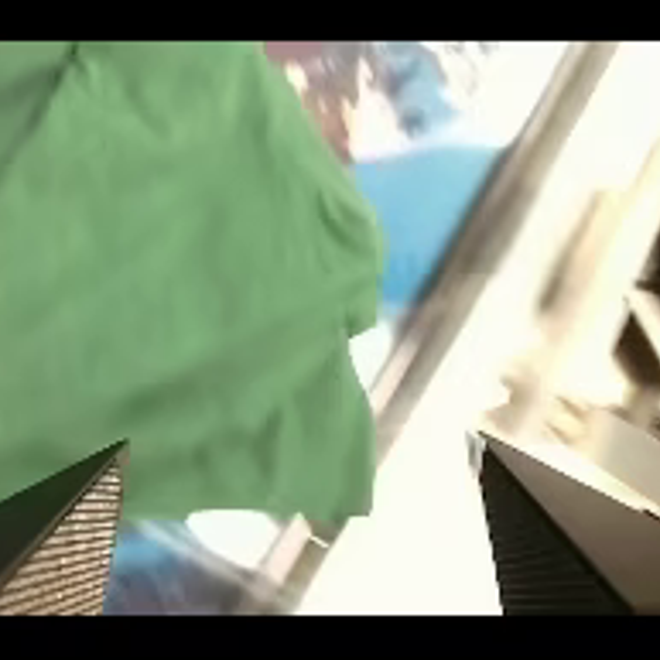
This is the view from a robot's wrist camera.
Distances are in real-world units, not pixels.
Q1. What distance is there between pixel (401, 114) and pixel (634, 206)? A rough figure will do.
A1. approx. 24cm

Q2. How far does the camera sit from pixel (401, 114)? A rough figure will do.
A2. approx. 44cm

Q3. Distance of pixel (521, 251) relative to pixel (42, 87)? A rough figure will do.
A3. approx. 32cm

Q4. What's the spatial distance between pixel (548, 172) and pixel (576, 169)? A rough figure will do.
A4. approx. 3cm

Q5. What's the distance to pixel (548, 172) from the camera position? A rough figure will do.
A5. approx. 53cm

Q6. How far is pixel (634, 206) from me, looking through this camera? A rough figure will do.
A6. approx. 60cm

